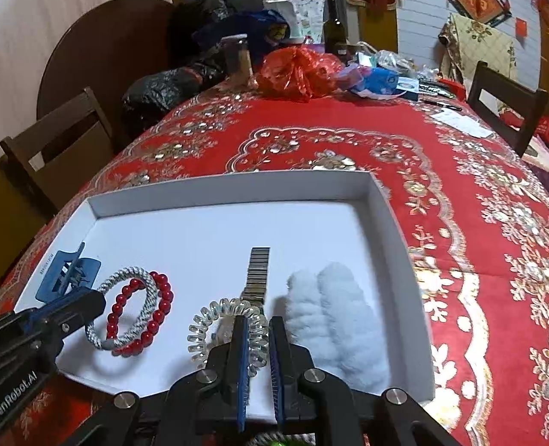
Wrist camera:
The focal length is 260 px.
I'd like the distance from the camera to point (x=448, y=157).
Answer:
The camera is 34.5 centimetres from point (x=448, y=157).
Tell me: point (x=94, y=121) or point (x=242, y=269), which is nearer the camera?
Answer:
Going with point (x=242, y=269).
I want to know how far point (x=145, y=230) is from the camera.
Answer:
About 26.4 centimetres.
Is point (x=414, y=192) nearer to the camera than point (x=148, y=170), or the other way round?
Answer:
Point (x=414, y=192) is nearer.
